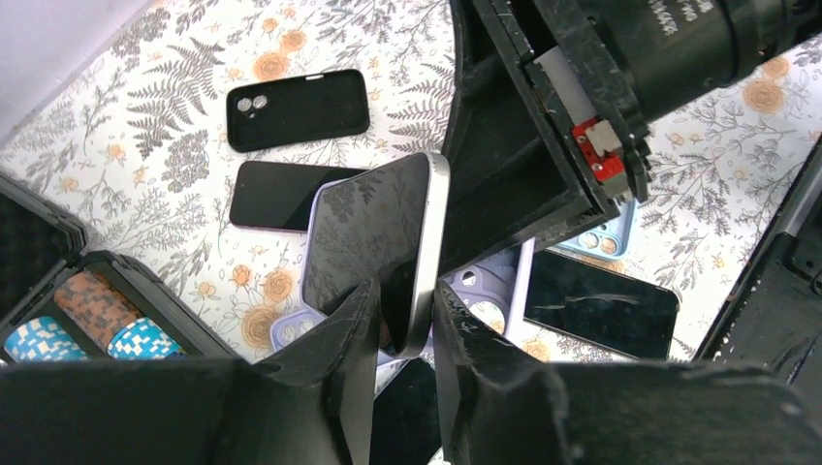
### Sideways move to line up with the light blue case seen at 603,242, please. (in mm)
Right: 186 millimeters.

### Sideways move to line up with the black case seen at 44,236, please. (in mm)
Left: 321 millimeters.

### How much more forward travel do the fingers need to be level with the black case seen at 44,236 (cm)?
15.0 centimeters.

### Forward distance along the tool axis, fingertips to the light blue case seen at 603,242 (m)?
0.172 meters.

